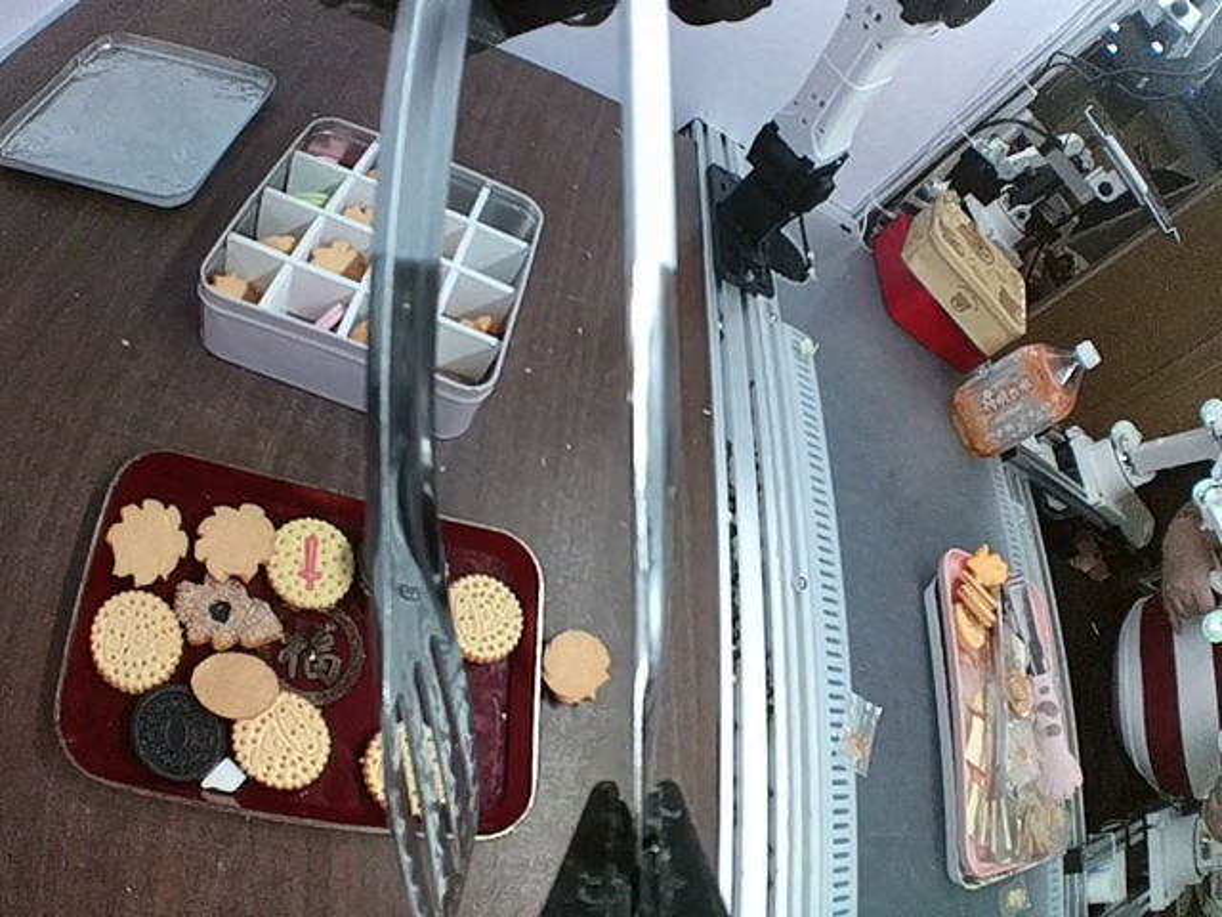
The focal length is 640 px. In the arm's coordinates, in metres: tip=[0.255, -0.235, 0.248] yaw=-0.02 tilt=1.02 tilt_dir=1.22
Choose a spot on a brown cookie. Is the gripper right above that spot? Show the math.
Brown cookie: at (146, 539)
Going straight down, the gripper lands at: (397, 791)
Offset right in the picture ≈ -0.148 m
Offset up in the picture ≈ 0.094 m
Picture right, in the arm's axes = (cos(yaw), sin(yaw)) = (cos(-0.02), sin(-0.02)) = (1.000, -0.020)
Picture up, in the arm's axes = (-sin(yaw), cos(yaw)) = (0.020, 1.000)
Move = offset right × picture right + offset up × picture up = -0.148 × (1.000, -0.020) + 0.094 × (0.020, 1.000) = (-0.146, 0.097) m
Target = tip + move = (0.255, -0.235) + (-0.146, 0.097) = (0.109, -0.138) m
Length of the move = √((-0.146)² + 0.097²) = 0.175 m
Lined up (within 0.02 m)? 0.175 ≥ 0.02, so no
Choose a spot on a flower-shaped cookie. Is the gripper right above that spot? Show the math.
Flower-shaped cookie: at (222, 616)
Going straight down, the gripper lands at: (397, 791)
Offset right in the picture ≈ -0.100 m
Offset up in the picture ≈ 0.069 m
Picture right, in the arm's axes = (cos(yaw), sin(yaw)) = (cos(-0.02), sin(-0.02)) = (1.000, -0.020)
Picture up, in the arm's axes = (-sin(yaw), cos(yaw)) = (0.020, 1.000)
Move = offset right × picture right + offset up × picture up = -0.100 × (1.000, -0.020) + 0.069 × (0.020, 1.000) = (-0.099, 0.071) m
Target = tip + move = (0.255, -0.235) + (-0.099, 0.071) = (0.156, -0.164) m
Length of the move = √((-0.099)² + 0.071²) = 0.122 m
Lined up (within 0.02 m)? 0.122 ≥ 0.02, so no
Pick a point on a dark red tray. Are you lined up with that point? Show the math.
Dark red tray: at (90, 711)
Going straight down, the gripper lands at: (397, 791)
Offset right in the picture ≈ -0.159 m
Offset up in the picture ≈ 0.007 m
Picture right, in the arm's axes = (cos(yaw), sin(yaw)) = (cos(-0.02), sin(-0.02)) = (1.000, -0.020)
Picture up, in the arm's axes = (-sin(yaw), cos(yaw)) = (0.020, 1.000)
Move = offset right × picture right + offset up × picture up = -0.159 × (1.000, -0.020) + 0.007 × (0.020, 1.000) = (-0.159, 0.010) m
Target = tip + move = (0.255, -0.235) + (-0.159, 0.010) = (0.096, -0.225) m
Length of the move = √((-0.159)² + 0.010²) = 0.159 m
Lined up (within 0.02 m)? 0.159 ≥ 0.02, so no
